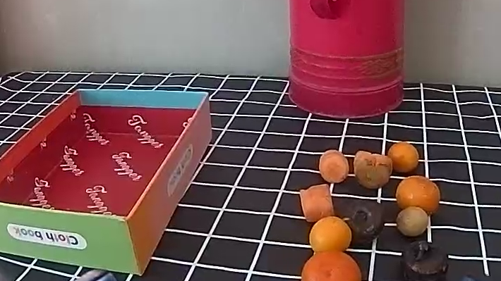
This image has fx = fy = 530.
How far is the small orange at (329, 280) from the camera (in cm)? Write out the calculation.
Actual span ≈ 4.1 cm
Endpoints: (301, 280), (360, 280)
Apparent span = 360 - 301 = 59 px
Distance = focal length · actual span / apparent span = 530 · 4.1 / 59 = 36.8 cm
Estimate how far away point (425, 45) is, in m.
0.72
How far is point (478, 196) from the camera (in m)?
0.48
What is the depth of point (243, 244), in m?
0.43
